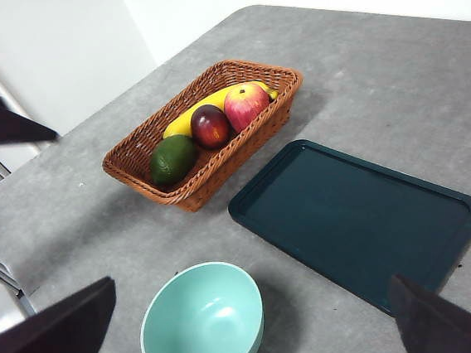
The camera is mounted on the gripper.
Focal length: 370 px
Input: What camera-frame translation would place the dark rectangular plastic tray located at (356,220) exactly where the pale teal ceramic bowl located at (203,325) is (left/right, up/down, forward/back)? I need it in inches.
Output: Left 6.8 inches; down 4.3 inches; back 1.4 inches
Input: Going by the picture alone, is the dark rectangular plastic tray located at (356,220) up or down from the woven brown wicker basket located at (254,133)? One word.
Output: Down
Input: For a robot that picked up the dark rectangular plastic tray located at (356,220), which way would it carry it to reach the woven brown wicker basket located at (254,133), left or right in the frame?
Output: Left
